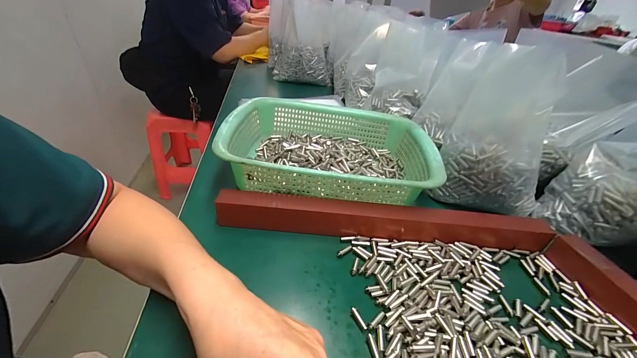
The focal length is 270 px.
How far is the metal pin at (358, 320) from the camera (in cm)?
24.3
